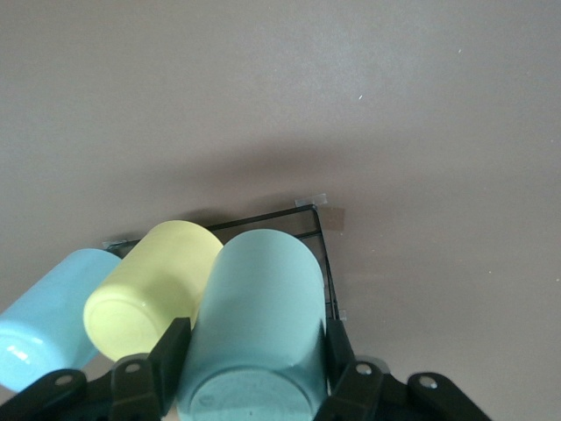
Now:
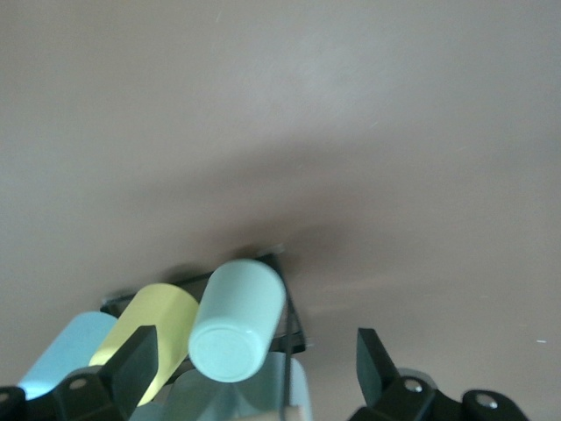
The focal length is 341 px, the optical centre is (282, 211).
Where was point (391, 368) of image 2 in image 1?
on the gripper
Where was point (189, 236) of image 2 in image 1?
[215, 174]
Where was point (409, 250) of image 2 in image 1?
[477, 215]
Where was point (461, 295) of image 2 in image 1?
[529, 275]
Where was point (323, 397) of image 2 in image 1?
hidden
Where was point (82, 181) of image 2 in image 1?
[92, 95]
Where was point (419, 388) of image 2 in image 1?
on the gripper
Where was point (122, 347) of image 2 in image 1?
on the gripper
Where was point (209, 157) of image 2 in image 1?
[250, 76]
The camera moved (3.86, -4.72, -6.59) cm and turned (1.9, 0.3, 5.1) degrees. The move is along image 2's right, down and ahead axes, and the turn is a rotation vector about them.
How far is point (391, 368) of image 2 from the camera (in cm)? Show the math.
Match in image 1: it moves with the camera, so can't triangulate
Depth by eye ~ 11.6 cm
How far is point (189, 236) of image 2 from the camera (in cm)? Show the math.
Match in image 1: (215, 174)
Lens distortion: small
Corrected for the turn = (215, 174) rotated by (-1.9, -0.3, -5.1) degrees = (211, 192)
Disparity in y = 192 - 236 = -44 px
Pixels from centre = 192 - 211 = -19 px
Depth = (focal length * move down - pixels from centre * move ahead) / disparity = (341 * (-4.72) - (-19) * (-6.59)) / (-44) = (-1609.52 - 125.21) / (-44) = -1734.73 / (-44) = 39.4 cm
